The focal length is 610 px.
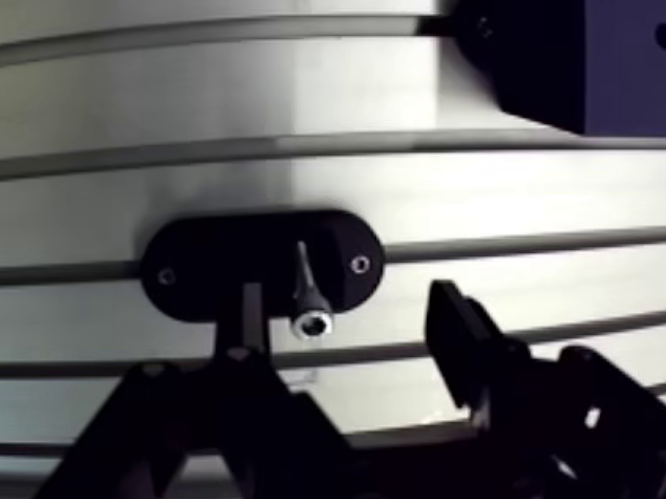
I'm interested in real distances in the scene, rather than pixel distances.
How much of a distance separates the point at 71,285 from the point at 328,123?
134 mm

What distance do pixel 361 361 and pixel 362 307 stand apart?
1.14 inches

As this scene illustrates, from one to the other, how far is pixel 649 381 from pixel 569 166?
0.15 meters

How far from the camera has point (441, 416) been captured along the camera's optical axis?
0.30 m

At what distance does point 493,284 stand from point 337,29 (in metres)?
0.14

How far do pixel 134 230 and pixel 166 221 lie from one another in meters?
0.01

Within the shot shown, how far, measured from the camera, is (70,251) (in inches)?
9.73

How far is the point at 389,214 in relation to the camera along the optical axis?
0.870 ft

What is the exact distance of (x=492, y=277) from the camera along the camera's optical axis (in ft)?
0.93

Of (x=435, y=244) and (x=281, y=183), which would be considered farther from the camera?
(x=435, y=244)

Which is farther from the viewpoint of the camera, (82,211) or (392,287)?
(392,287)

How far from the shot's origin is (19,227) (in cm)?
24.0

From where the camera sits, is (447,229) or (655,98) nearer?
(655,98)

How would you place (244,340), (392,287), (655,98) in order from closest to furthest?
(244,340) < (655,98) < (392,287)

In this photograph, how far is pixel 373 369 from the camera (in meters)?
0.29

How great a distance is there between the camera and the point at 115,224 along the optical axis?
0.25 m

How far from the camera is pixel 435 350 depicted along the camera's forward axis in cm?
17.3

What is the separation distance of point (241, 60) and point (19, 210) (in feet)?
0.38

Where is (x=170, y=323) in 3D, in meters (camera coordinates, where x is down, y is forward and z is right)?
(0.034, 0.265, -0.073)

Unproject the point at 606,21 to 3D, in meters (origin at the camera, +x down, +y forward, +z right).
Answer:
(-0.076, 0.180, 0.095)

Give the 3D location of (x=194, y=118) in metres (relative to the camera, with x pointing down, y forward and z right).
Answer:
(-0.054, 0.238, -0.056)

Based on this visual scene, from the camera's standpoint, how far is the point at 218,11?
0.738 ft

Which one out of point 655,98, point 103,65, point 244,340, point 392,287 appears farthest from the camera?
point 392,287
